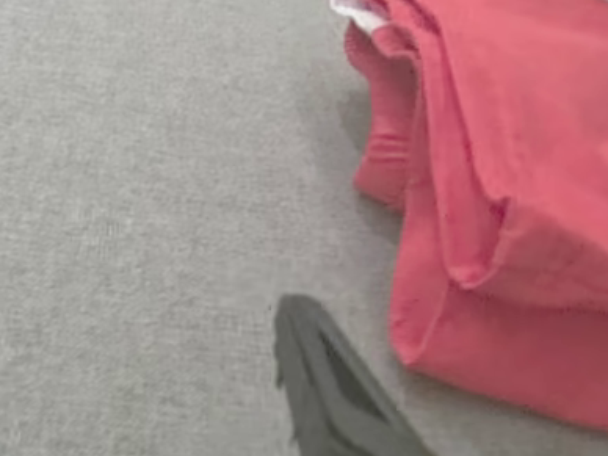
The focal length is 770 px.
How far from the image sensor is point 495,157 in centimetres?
18.3

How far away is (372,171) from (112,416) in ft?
0.347

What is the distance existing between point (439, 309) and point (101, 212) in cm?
8.7

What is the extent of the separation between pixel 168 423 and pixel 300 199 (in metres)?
0.086

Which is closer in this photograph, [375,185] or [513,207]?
[513,207]

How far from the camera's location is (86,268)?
7.21 inches

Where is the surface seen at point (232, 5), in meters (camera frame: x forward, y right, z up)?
(0.323, -0.030, 0.092)

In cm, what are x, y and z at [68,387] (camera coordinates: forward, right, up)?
(15.8, -5.0, -3.4)

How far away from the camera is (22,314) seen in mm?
168

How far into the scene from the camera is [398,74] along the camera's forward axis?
0.230 m

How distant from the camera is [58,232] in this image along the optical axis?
0.189 metres

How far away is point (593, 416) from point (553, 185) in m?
0.053

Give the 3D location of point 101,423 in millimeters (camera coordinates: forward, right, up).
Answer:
(155, -42, -41)

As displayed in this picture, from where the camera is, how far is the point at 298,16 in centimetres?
32.7

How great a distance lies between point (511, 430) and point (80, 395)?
0.098 metres

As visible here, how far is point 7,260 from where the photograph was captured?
17.7 centimetres

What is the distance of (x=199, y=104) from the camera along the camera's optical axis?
0.817ft

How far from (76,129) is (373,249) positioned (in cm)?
9.2

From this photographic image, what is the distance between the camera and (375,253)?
218mm
